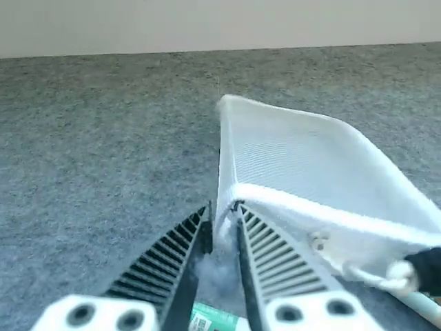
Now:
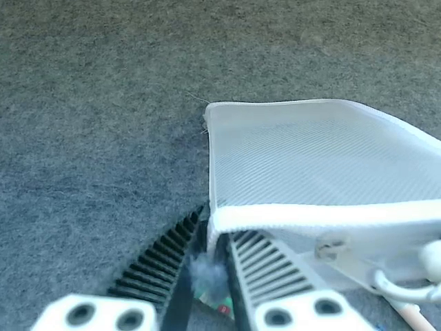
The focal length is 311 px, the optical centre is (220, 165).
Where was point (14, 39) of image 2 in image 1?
out of view
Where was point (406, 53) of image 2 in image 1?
[365, 88]
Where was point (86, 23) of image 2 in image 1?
[68, 95]
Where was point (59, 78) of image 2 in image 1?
[38, 138]
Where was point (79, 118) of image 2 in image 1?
[55, 168]
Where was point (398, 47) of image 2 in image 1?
[356, 85]
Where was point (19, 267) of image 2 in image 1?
out of view
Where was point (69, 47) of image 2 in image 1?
[50, 114]
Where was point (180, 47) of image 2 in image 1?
[157, 104]
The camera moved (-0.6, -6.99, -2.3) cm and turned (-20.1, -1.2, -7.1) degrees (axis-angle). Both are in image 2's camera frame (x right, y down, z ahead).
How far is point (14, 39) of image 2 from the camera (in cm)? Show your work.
Match in image 1: out of view, so can't triangulate
Depth by eye ~ 32.6 cm
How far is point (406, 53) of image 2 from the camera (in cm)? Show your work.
Match in image 1: (365, 88)
Lens distortion: small
Without the rotation = (365, 88) rotated by (20.1, 1.2, 7.1) degrees = (414, -22)
Parallax in y = -22 - 53 = -75 px
Pixels from centre = -22 - 165 = -187 px
Depth = (focal length * move down - pixels from centre * move ahead) / parallax = (311 * (-6.99) - (-187) * (-2.3)) / (-75) = (-2173.89 - 430.1) / (-75) = -2603.99 / (-75) = 34.7 cm
